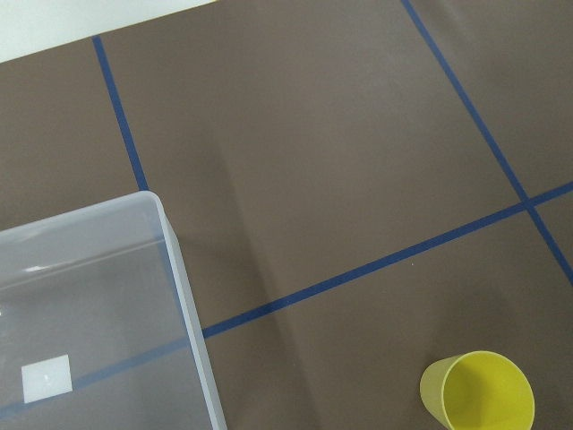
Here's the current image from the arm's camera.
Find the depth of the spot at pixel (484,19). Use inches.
21.7 in
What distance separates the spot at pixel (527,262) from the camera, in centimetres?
45.4 cm
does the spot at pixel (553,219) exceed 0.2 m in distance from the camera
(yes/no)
Yes
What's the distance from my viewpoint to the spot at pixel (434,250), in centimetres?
45.4 cm
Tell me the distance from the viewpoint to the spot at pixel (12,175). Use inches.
18.2 in
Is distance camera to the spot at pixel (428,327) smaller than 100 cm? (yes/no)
Yes
